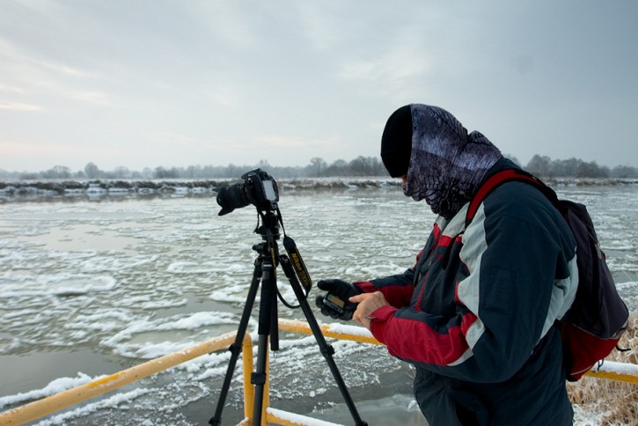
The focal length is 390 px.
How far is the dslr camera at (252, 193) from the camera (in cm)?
196.1
